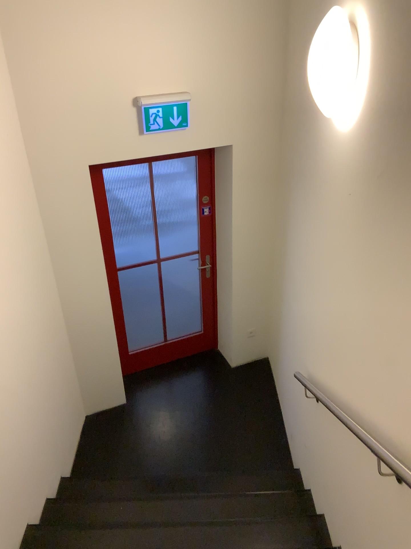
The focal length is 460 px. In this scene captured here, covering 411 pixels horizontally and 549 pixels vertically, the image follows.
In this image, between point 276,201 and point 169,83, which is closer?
point 169,83

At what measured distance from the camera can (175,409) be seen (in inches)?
153

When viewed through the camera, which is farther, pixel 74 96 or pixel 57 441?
pixel 57 441

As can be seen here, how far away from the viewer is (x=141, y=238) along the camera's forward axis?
3.77 m

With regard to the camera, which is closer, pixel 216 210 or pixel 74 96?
pixel 74 96

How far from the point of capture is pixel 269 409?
387 centimetres

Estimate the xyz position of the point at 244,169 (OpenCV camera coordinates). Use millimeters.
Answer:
(293, -734, 3383)

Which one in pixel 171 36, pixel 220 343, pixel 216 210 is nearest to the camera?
pixel 171 36

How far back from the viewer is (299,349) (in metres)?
2.95

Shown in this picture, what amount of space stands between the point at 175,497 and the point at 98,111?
2412 mm

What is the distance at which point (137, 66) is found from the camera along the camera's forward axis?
9.08 ft

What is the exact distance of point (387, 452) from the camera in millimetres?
1559

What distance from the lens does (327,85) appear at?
5.89 ft

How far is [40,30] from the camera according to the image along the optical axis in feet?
8.17

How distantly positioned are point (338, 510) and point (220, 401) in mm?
1869

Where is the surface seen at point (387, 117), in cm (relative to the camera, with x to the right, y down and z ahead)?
(59, -49, 147)

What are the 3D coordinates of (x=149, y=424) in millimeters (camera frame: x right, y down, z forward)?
(-449, 1277, 3738)

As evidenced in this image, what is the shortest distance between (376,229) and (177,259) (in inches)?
101

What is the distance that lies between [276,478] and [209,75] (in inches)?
106

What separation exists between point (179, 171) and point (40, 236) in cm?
125

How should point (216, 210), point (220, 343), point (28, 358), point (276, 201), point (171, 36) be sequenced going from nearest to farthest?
point (28, 358) → point (171, 36) → point (276, 201) → point (216, 210) → point (220, 343)

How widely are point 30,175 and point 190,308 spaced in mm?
2046

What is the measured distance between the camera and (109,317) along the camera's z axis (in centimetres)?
355
